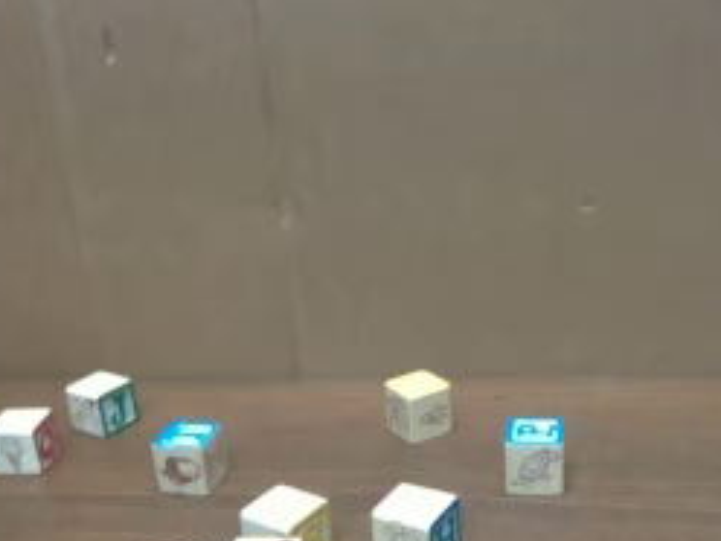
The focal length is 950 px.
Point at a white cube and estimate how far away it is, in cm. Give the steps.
Pixel: (420, 510)
Endpoints: (373, 530), (460, 530)
Size in the image = 460 - 373 = 87 px
True size ≈ 4.1 cm
Distance from the camera = focal length · true size / size in the image = 950 · 4.1 / 87 = 44.8 cm
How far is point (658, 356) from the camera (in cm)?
60.0
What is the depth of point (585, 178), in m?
0.557
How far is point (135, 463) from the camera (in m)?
0.560
